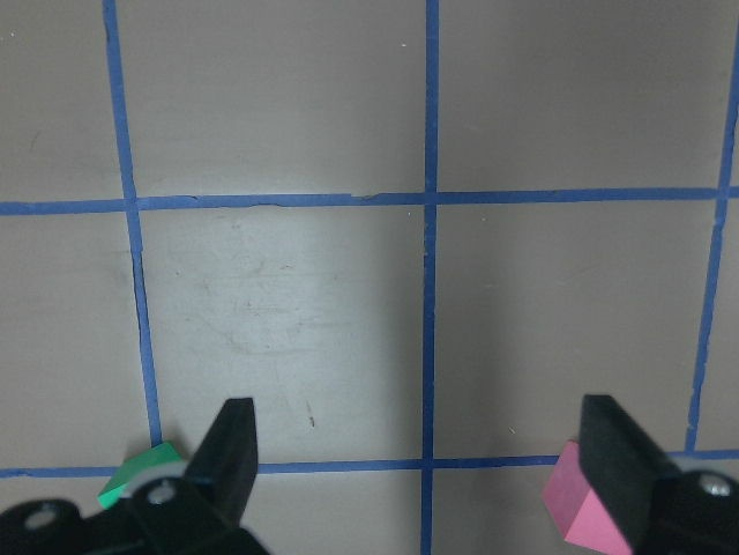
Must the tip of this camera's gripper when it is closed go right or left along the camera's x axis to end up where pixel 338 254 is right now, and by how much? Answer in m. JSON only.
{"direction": "left", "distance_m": 0.044}

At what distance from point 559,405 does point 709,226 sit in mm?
195

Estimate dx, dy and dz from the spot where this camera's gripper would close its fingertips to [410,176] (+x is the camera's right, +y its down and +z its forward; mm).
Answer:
(13, -117, 268)

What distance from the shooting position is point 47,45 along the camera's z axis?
39.8 cm

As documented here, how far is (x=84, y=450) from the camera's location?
47.3 centimetres

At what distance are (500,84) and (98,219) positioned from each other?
33.2 cm

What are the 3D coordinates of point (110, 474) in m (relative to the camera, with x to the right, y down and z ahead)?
(-0.239, 0.177, 0.479)

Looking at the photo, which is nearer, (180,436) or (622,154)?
(622,154)

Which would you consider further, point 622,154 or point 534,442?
point 534,442

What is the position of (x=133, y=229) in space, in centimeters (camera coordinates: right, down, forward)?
(-19.6, -3.7, 43.0)

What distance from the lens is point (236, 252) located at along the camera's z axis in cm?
43.7

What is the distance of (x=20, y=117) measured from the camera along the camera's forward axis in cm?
40.8

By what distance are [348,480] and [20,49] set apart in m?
0.434

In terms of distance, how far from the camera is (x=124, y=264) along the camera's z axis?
17.19 inches

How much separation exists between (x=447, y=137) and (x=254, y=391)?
266mm

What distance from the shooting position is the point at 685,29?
408 mm

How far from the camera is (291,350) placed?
1.502 ft

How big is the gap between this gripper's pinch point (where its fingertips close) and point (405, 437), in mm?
337

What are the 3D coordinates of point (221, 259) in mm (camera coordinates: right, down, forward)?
(-128, -13, 438)

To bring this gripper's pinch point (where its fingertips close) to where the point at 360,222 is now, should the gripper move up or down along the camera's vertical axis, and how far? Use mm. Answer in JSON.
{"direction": "up", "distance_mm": 81}

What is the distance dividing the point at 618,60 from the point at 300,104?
24.5 cm

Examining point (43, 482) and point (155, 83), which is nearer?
point (155, 83)

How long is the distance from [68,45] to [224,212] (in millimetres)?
164

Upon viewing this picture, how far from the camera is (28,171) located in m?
0.418

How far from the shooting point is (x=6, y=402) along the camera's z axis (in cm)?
46.1
